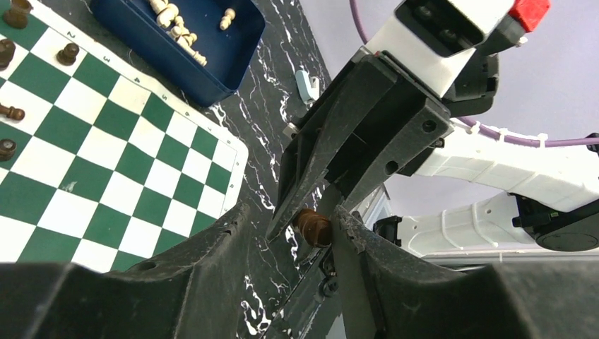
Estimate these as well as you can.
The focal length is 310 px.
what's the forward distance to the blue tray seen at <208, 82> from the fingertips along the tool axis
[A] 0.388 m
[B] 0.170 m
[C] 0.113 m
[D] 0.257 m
[D]
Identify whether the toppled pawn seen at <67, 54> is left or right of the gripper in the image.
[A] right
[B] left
[B]
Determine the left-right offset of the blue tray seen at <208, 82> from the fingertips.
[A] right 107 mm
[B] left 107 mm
[B]
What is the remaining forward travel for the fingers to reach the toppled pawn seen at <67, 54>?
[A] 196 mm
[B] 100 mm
[A]
